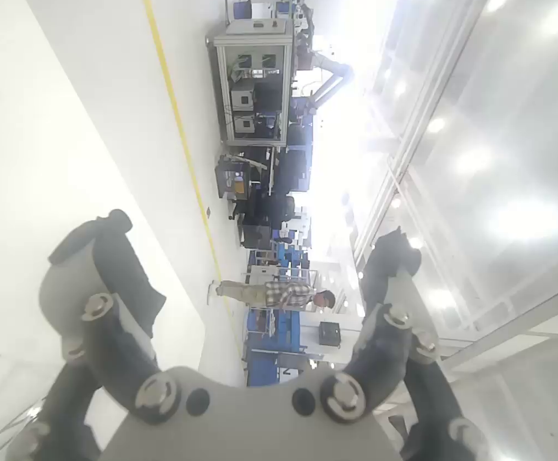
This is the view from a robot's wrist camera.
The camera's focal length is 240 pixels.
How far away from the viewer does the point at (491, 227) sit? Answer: ~6.52 meters
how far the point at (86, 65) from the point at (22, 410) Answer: ~1.42 meters
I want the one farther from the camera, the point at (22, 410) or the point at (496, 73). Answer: the point at (496, 73)
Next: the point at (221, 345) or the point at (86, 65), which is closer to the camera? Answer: the point at (86, 65)
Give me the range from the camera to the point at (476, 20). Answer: ~6.69 meters
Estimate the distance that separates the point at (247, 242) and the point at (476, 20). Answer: ~8.13 meters
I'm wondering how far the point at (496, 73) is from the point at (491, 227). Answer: ~3.63 meters
